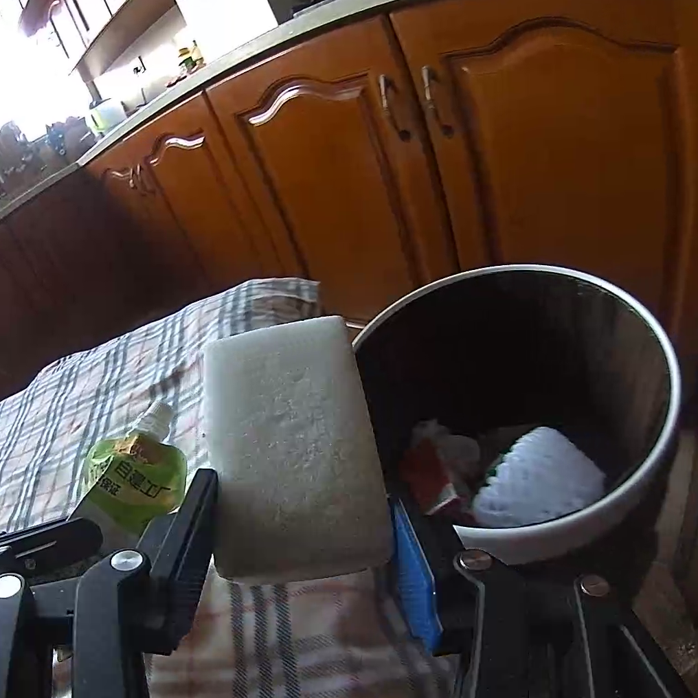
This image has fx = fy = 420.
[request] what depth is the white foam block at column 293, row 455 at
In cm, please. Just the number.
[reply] 11.3
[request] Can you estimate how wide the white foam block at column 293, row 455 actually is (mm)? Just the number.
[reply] 46
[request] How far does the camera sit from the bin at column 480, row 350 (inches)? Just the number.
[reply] 11.9
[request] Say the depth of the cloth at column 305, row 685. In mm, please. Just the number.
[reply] 135
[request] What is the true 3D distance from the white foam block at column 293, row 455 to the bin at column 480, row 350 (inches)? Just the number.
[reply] 9.4
